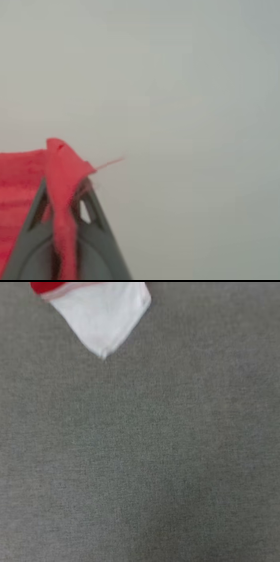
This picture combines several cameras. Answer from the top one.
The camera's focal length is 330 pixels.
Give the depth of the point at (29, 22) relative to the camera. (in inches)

11.1

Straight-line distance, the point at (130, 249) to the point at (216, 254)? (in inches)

3.7

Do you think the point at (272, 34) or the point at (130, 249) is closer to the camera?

point at (272, 34)

